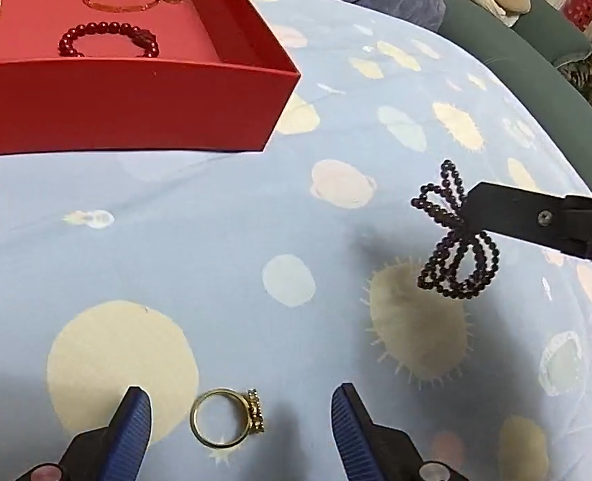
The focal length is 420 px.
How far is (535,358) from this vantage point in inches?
8.59

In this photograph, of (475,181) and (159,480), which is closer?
(159,480)

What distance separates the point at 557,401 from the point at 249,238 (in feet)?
0.67

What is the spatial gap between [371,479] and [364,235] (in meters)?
0.14

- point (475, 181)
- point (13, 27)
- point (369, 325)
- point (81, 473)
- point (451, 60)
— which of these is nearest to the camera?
point (81, 473)

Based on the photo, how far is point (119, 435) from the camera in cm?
8.3

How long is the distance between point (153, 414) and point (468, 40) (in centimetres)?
122.9

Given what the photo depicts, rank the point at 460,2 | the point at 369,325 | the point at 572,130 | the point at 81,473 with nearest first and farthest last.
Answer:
the point at 81,473 < the point at 369,325 < the point at 572,130 < the point at 460,2

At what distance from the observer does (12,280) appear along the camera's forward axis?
0.12m

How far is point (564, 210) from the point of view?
0.12 m

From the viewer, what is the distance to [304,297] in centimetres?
17.4

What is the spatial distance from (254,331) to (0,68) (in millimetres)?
141

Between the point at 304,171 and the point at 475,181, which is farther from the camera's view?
the point at 475,181

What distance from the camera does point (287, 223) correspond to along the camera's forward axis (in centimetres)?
19.4

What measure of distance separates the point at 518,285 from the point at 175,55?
0.27m

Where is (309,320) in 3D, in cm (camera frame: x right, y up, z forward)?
(0.6, -3.2, 16.8)

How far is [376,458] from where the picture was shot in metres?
0.08

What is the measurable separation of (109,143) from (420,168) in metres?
0.20

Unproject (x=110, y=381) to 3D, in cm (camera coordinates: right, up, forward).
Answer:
(-5.9, -4.5, 12.1)

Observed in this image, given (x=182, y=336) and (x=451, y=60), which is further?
(x=451, y=60)

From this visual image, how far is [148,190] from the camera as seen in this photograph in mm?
173

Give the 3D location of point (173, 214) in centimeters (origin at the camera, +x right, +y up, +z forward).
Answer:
(-5.1, 1.2, 17.1)

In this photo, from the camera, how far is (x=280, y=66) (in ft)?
0.63
